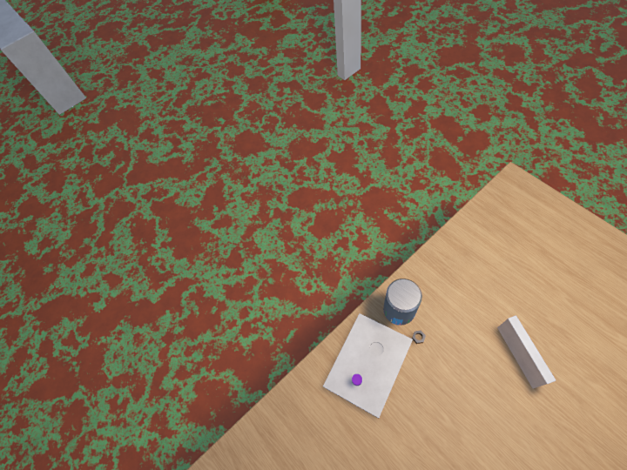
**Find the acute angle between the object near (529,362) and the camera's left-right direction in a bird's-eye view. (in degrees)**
71

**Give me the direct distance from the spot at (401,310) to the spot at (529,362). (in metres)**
0.273

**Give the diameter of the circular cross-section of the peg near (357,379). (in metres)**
0.022

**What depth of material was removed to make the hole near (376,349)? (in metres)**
0.006

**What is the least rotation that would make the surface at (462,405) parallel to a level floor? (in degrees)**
0

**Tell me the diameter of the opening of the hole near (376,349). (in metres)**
0.031

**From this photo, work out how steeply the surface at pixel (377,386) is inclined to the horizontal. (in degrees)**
0

